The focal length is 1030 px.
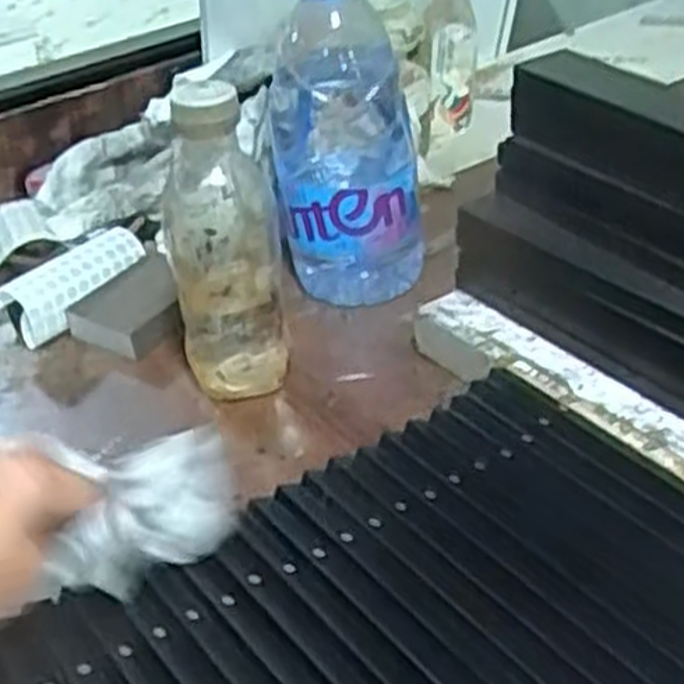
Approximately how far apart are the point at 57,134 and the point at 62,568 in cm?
57.4

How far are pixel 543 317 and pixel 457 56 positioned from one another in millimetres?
411

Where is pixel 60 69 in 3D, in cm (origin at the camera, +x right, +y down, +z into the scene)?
(-36.8, -35.8, 138.6)

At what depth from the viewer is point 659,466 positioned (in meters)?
0.56

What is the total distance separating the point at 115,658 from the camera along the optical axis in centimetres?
49.4

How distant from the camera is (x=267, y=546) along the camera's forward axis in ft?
1.77

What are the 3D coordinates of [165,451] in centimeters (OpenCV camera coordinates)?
(-9.8, 6.1, 57.8)

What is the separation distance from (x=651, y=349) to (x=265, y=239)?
24.9 centimetres

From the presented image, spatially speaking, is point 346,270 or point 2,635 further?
point 346,270

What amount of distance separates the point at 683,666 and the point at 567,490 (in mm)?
119

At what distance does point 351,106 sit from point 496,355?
0.20 m

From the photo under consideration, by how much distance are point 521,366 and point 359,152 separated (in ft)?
0.68

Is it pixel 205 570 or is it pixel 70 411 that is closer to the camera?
pixel 205 570

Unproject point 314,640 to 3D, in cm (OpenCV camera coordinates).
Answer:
(-1.3, 14.1, 48.7)

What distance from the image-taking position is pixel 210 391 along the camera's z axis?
0.72 meters

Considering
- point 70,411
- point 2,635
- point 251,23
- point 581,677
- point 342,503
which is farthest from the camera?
point 251,23

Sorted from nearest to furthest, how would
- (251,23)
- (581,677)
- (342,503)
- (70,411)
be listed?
(581,677)
(342,503)
(70,411)
(251,23)

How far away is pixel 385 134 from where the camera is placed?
28.96 inches

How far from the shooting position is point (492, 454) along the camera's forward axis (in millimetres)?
580

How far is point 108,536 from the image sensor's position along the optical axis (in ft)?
1.64

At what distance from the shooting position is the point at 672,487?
0.55 m

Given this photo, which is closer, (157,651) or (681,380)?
(157,651)

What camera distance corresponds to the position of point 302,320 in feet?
2.54
